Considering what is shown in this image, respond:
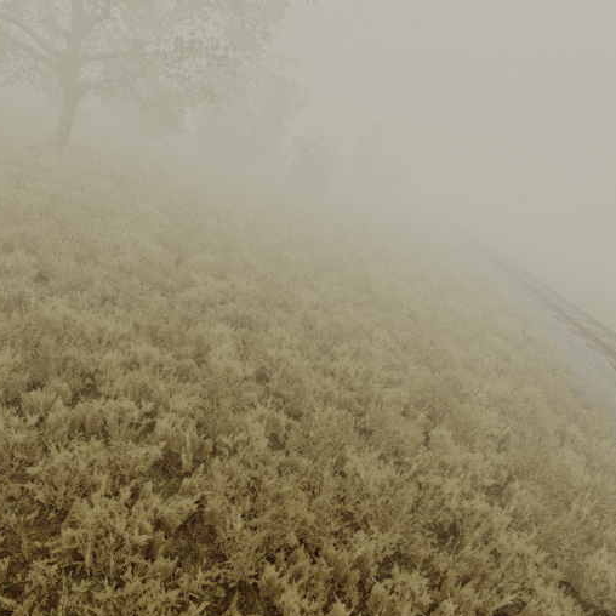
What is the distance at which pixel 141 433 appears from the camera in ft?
14.3

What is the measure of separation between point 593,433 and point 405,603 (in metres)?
5.90

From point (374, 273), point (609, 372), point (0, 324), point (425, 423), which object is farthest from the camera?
point (374, 273)

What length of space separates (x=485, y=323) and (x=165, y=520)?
9.60 m

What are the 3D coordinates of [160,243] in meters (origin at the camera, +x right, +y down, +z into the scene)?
(-3.63, -1.60, 9.65)

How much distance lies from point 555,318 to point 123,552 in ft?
48.1

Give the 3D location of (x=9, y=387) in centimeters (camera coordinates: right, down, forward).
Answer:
(-317, 84, 416)

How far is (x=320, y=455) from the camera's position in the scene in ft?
14.7

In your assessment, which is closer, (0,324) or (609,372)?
(0,324)

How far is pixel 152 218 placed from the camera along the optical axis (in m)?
10.2

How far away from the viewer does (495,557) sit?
4286 mm

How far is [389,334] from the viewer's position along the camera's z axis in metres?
8.73

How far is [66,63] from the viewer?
13215mm

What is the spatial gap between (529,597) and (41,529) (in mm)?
4373

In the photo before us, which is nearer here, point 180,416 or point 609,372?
point 180,416

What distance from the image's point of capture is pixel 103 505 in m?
2.81

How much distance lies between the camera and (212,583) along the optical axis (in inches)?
120

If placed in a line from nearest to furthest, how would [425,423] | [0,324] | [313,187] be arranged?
[0,324] → [425,423] → [313,187]

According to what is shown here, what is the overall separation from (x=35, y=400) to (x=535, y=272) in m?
29.7

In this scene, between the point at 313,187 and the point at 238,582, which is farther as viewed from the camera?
the point at 313,187

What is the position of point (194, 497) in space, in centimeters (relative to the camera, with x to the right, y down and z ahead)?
(-100, 169, 345)

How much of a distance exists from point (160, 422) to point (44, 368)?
1.57 metres

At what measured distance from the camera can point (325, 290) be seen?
9989mm
